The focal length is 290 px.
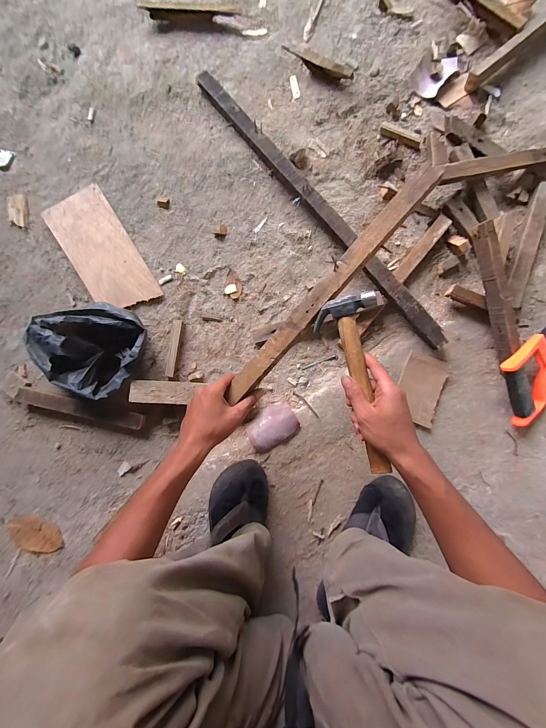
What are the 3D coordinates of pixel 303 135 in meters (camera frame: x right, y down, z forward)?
(0.066, -0.498, 0.637)

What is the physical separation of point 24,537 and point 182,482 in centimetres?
45.8

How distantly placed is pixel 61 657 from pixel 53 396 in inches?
21.28

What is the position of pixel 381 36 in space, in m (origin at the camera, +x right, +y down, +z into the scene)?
(0.241, -0.723, 0.644)

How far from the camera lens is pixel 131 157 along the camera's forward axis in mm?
657

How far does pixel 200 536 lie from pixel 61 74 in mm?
1085

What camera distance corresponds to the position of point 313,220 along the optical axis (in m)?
0.625

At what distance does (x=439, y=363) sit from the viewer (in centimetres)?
55.9

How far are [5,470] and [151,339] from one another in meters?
0.395

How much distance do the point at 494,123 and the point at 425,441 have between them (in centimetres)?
67.8

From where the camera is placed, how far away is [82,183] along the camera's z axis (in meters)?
0.656

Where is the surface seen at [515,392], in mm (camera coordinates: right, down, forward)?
(434, 52, 521)

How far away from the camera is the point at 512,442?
0.548m

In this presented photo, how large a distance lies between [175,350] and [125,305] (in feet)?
0.472

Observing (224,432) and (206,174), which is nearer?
(224,432)

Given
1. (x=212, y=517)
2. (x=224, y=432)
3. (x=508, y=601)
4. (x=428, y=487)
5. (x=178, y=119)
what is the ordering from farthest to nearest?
(x=178, y=119)
(x=212, y=517)
(x=224, y=432)
(x=428, y=487)
(x=508, y=601)

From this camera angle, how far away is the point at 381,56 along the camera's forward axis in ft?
2.092

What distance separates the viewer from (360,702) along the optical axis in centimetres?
24.7

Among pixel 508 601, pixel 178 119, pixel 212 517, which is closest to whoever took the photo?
pixel 508 601

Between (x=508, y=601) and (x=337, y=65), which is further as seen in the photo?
(x=337, y=65)

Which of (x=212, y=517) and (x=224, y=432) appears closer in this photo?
(x=224, y=432)

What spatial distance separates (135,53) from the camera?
0.670 metres

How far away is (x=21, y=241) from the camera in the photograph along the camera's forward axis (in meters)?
0.641
